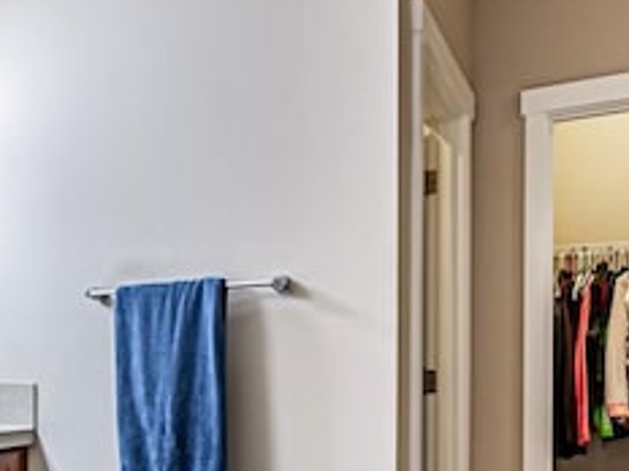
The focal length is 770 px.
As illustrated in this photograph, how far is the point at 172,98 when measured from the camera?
2331 millimetres

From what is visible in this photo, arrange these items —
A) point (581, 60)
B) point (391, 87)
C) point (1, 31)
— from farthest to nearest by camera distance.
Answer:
point (581, 60), point (1, 31), point (391, 87)

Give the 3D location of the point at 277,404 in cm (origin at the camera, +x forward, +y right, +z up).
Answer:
(208, -10, -45)

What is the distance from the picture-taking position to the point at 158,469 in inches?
81.0

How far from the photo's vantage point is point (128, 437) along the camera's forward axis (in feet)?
6.92

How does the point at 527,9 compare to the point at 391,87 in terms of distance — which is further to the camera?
the point at 527,9

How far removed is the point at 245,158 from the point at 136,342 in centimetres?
59

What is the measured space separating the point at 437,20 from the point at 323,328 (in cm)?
106

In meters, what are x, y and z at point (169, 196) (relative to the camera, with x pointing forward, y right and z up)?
(2.29, -0.43, 0.12)

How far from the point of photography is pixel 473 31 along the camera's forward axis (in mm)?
3293

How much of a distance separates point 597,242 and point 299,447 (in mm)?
2855

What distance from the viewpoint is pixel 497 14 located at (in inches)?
130

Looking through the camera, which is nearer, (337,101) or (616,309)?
(337,101)

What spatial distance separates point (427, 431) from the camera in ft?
9.58

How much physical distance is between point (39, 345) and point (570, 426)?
2524 millimetres

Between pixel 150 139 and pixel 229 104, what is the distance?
0.26 meters

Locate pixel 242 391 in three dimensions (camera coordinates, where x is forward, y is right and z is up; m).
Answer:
(2.12, -0.20, -0.43)

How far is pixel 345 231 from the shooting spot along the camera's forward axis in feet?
6.86

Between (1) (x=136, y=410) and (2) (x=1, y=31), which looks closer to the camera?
(1) (x=136, y=410)

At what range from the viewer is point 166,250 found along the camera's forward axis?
7.43ft

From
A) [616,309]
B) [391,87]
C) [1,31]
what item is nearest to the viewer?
[391,87]

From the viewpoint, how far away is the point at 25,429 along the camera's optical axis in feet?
7.62

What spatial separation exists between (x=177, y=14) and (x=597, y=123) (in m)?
2.81
